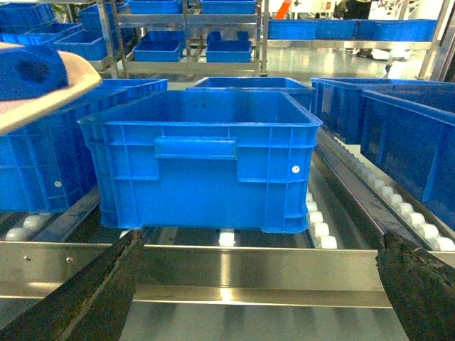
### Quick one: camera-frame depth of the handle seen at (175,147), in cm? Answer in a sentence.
From the lens, the handle seen at (175,147) is about 35.7 centimetres away.

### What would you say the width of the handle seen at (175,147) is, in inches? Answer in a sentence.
The real width of the handle seen at (175,147) is roughly 1.1 inches.

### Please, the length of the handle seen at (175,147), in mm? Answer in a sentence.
The maximum extent of the handle seen at (175,147) is roughly 102 millimetres.

